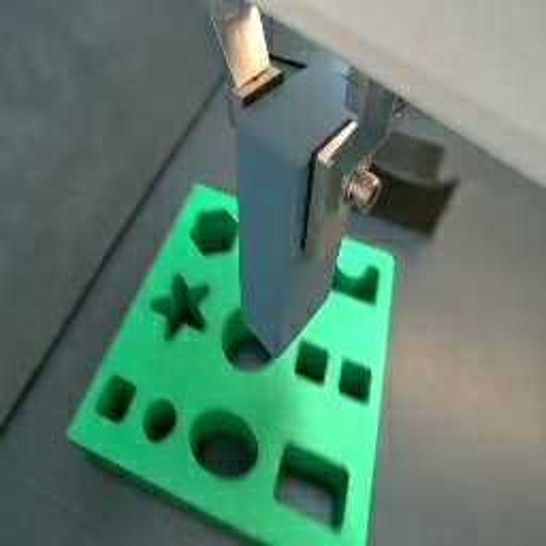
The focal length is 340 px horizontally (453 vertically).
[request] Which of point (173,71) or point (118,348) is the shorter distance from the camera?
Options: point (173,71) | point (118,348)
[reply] point (118,348)
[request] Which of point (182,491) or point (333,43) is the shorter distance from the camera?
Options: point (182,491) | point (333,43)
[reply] point (333,43)
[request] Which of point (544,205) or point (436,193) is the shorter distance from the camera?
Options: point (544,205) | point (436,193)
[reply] point (436,193)
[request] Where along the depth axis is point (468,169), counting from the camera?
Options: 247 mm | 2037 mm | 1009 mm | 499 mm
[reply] 499 mm
